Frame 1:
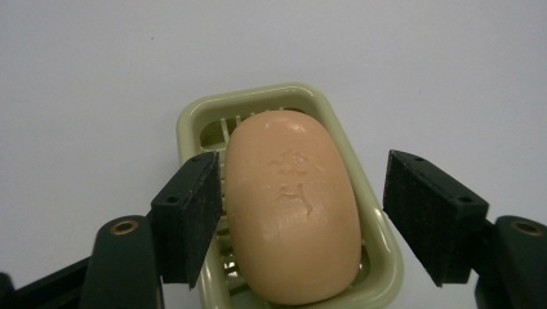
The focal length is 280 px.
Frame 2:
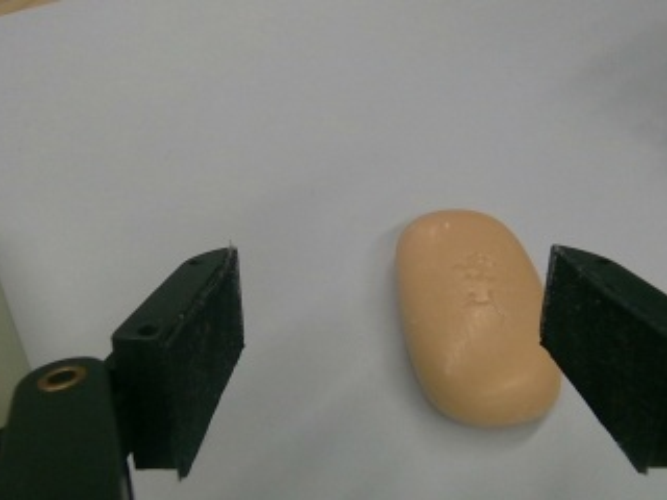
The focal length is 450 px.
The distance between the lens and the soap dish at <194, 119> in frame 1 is 149 mm.
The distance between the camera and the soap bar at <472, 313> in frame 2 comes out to 163 mm.
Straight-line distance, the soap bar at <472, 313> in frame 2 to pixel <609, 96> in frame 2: 212 mm.
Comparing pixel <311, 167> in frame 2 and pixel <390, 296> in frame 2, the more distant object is pixel <311, 167> in frame 2.
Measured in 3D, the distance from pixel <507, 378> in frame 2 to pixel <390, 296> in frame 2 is 60 mm.
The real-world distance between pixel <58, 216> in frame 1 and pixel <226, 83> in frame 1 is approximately 130 mm.
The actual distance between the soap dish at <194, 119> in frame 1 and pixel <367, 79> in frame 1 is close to 137 mm.
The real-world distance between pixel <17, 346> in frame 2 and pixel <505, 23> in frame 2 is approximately 357 mm.
